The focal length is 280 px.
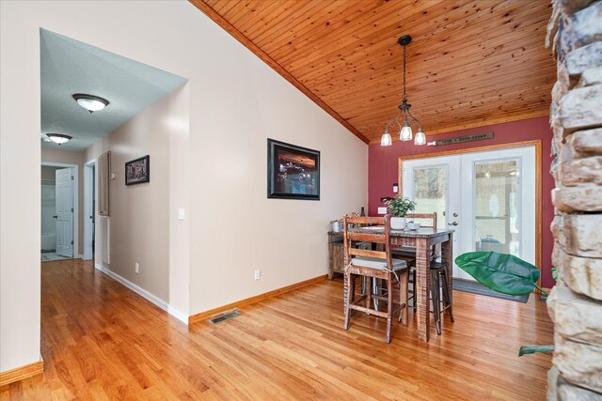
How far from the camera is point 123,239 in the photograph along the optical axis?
3.95 m

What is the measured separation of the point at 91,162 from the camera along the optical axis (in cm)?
544

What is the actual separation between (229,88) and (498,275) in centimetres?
291

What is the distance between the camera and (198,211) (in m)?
2.77

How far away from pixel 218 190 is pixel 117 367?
167 centimetres

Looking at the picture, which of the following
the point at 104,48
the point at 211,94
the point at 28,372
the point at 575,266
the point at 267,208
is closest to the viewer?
the point at 575,266

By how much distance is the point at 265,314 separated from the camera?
292 cm

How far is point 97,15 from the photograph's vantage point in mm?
2211

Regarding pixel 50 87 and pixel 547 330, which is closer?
pixel 547 330

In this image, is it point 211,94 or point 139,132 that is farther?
point 139,132

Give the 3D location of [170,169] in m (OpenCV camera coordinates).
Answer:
(-1.37, -0.33, 2.96)

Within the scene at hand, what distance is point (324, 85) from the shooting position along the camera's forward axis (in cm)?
386

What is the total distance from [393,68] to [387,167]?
2016 millimetres

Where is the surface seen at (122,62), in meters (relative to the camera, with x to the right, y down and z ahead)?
(-1.54, -1.19, 2.43)

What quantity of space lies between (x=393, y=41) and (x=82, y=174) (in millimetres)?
6486

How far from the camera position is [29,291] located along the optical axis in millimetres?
1877

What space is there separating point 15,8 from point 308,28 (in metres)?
2.32

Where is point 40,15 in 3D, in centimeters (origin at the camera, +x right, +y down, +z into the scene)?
(-182, -130, 197)

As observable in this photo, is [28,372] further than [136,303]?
No

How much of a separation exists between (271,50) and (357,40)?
1030 mm

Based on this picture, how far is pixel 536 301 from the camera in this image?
3.19 metres

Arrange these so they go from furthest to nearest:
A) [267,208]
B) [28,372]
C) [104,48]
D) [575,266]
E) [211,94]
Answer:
[267,208]
[211,94]
[104,48]
[28,372]
[575,266]

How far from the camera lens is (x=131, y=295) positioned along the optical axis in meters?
3.49
